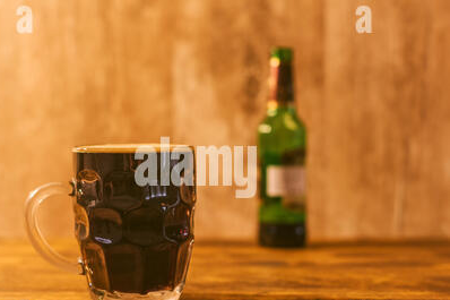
In camera coordinates, the green beer bottle seen at 280,159 has a depth of 39 inches.
From the viewpoint of this photo, the beer bottle neck seen at 280,85 is 38 inches away.
Measured from the camera, the glass mug handle seen at 37,232 is 27 inches away.
From the viewpoint of this photo, the beer foam head seen at 131,148 is 26 inches away.
Relative to the camera, the dimpled glass beer mug seen at 127,221 sits at a depth of 26 inches.
The depth at the surface at 81,228 is 27 inches.
